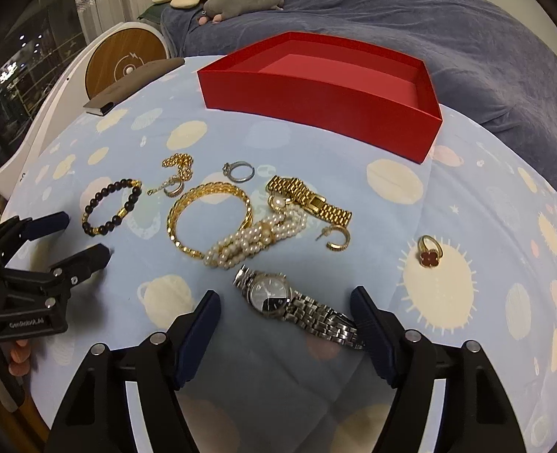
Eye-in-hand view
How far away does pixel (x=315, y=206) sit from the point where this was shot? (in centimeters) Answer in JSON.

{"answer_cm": 14.4}

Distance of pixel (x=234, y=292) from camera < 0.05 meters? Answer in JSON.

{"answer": false}

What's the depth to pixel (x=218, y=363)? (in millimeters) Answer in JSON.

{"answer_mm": 101}

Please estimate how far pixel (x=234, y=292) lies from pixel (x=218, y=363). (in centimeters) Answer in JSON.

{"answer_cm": 4.2}

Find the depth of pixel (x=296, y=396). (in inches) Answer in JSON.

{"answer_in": 3.6}

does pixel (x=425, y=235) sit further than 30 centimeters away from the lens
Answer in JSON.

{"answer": false}

